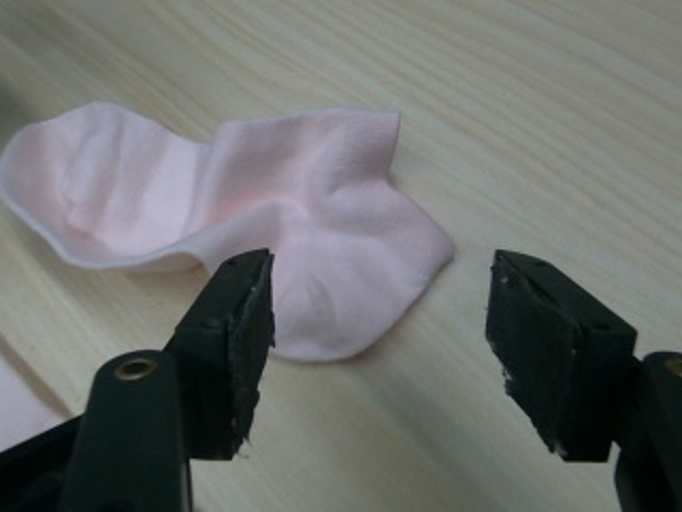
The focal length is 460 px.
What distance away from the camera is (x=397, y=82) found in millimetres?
199

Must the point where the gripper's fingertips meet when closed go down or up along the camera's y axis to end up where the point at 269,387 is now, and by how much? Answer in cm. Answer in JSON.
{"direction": "down", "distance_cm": 3.7}

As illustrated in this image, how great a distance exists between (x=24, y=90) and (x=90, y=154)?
7.5cm

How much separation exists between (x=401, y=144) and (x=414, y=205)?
0.034m

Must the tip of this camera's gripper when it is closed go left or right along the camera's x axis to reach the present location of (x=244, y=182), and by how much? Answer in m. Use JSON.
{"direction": "left", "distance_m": 0.043}

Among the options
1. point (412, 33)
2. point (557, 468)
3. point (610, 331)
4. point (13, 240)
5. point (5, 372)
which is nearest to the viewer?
point (610, 331)

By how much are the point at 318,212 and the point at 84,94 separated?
129 millimetres

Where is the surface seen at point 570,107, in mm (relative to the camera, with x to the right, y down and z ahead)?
(93, -60, 187)

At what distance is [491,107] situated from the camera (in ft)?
0.624

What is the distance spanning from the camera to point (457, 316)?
0.517 feet

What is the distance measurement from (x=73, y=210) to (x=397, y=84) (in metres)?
0.138

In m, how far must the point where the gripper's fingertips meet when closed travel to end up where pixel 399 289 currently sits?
0.044

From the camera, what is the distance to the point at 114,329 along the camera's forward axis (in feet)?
0.539

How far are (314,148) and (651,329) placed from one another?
0.129 m

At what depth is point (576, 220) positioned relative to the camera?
168 millimetres

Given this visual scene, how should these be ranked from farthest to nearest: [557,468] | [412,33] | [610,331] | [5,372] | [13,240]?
[412,33]
[13,240]
[5,372]
[557,468]
[610,331]

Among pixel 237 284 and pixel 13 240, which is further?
pixel 13 240

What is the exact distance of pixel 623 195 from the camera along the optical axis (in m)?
0.171

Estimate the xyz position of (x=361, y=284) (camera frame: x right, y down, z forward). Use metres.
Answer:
(0.007, 0.009, 0.152)

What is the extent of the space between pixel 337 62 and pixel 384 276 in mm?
105

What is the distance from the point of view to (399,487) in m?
0.139

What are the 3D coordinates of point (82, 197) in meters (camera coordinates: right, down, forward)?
(-0.094, -0.021, 0.168)

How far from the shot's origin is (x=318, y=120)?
0.541ft

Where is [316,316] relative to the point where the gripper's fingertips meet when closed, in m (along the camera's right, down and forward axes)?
(-0.016, 0.013, 0.034)

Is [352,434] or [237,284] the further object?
[352,434]

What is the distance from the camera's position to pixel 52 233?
0.153 meters

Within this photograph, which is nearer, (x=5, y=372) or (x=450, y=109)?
(x=5, y=372)
